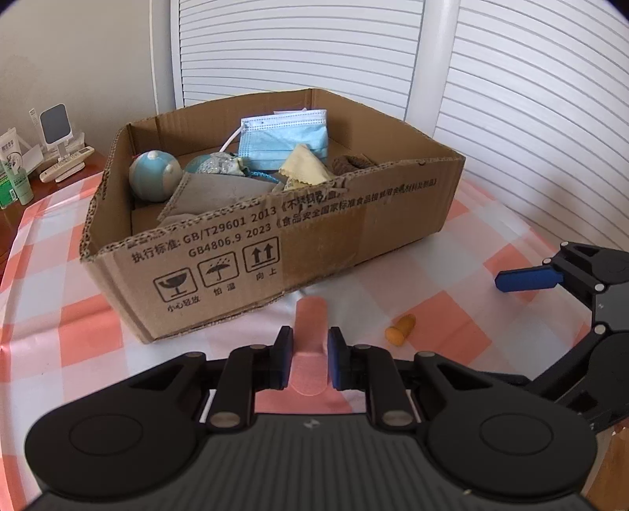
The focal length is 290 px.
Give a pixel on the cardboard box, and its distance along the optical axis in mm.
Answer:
(315,236), 166 mm

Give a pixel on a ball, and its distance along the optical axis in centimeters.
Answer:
(155, 177), 21.0 centimeters

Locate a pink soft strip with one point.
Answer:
(311, 315)

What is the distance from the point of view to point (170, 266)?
0.129 m

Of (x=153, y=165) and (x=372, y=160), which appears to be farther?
(x=372, y=160)

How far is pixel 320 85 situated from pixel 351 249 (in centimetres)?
45.6

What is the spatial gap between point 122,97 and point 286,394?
94.0 cm

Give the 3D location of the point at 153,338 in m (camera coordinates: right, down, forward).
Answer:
(-0.096, 0.045, 0.155)

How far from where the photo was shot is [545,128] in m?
0.277

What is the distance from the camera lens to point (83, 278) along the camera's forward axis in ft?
0.622

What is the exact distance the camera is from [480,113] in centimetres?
33.1

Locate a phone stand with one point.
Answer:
(55, 126)

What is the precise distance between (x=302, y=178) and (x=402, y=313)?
0.132m

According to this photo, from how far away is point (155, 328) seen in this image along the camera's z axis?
151 millimetres

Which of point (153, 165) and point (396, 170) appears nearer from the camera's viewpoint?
point (396, 170)

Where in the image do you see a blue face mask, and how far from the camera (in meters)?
(283, 138), 0.266 meters

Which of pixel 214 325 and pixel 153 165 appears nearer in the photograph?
pixel 214 325

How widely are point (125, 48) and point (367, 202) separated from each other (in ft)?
2.979

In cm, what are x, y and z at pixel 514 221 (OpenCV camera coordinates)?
(23.4, -4.9, 27.7)

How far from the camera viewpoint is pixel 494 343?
0.174 meters

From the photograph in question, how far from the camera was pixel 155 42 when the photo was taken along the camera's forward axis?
0.601m

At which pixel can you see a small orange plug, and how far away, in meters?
(401, 329), 0.174 meters

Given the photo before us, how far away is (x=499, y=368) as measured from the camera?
15.9 cm
